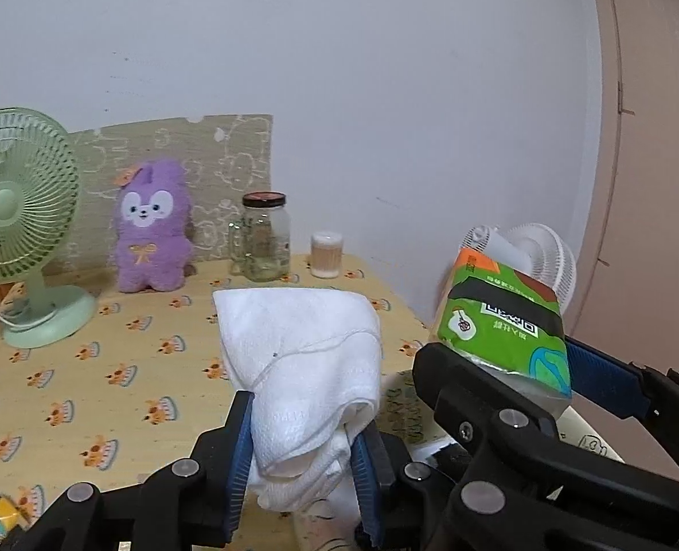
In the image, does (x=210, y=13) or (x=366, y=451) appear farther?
(x=210, y=13)

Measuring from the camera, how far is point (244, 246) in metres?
0.57

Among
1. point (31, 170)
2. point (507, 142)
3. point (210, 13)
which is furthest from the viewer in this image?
point (507, 142)

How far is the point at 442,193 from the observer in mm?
795

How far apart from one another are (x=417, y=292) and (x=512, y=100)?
22.81 inches

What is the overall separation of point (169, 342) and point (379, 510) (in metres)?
0.41

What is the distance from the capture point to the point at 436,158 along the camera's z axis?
754 mm

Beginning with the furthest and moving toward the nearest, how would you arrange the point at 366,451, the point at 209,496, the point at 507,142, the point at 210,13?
the point at 507,142
the point at 210,13
the point at 366,451
the point at 209,496

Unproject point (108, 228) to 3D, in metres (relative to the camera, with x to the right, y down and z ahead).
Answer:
(-0.428, -0.100, 0.557)

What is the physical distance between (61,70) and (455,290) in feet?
2.31

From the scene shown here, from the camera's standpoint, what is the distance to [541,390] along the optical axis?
0.309 ft

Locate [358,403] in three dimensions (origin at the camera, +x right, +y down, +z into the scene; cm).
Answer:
(0.6, 3.7, 9.7)

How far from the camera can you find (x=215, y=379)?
1.156 feet

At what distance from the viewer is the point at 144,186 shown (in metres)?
0.51

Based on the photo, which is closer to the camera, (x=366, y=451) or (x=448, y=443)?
(x=366, y=451)

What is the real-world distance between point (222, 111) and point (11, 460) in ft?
2.00

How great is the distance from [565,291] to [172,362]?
0.73 m

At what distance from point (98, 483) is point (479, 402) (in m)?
0.30

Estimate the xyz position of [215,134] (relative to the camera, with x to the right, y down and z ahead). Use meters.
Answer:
(-0.216, -0.261, 0.576)

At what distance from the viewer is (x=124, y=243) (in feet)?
1.62

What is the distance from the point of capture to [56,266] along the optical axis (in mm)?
534

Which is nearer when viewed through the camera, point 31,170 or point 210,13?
point 31,170

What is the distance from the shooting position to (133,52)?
1.484 feet
